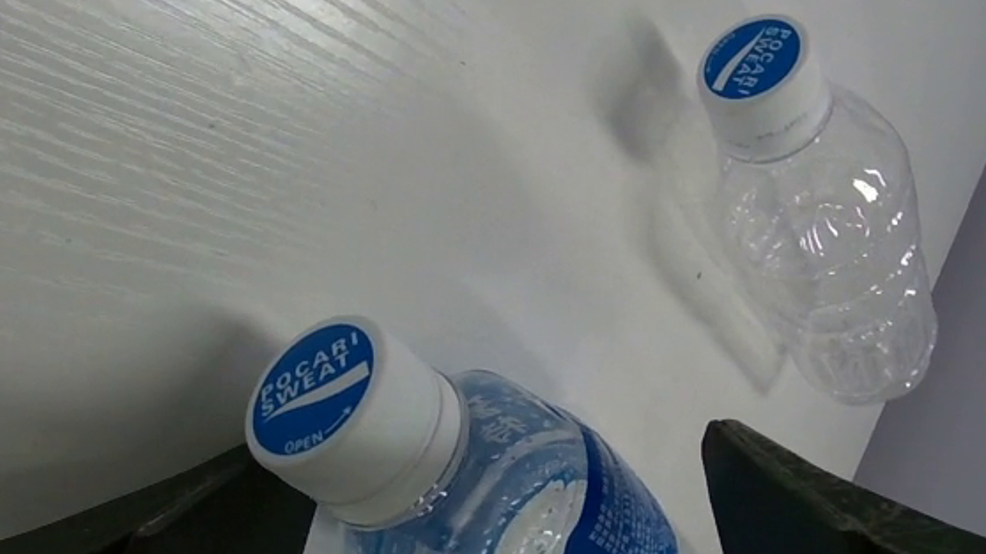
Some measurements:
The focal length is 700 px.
**Question:** Which half of the picture would contain the blue-capped bottle at x=815, y=213, right or left, after a flip that keeps the left and right edges where they are?
**Answer:** right

**Question:** Which of left or right would make the claim 'the blue-capped bottle at x=815, y=213 isn't on the gripper's ___' a lie, judging by the camera view?
**Answer:** right

